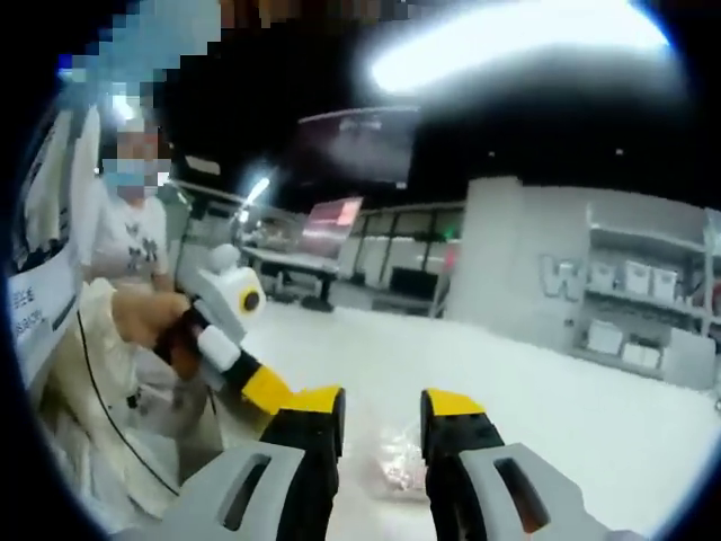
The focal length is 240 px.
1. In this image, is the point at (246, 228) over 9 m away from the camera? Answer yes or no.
No.
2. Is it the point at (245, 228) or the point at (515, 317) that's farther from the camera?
The point at (245, 228).
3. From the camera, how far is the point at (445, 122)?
About 2.23 m.
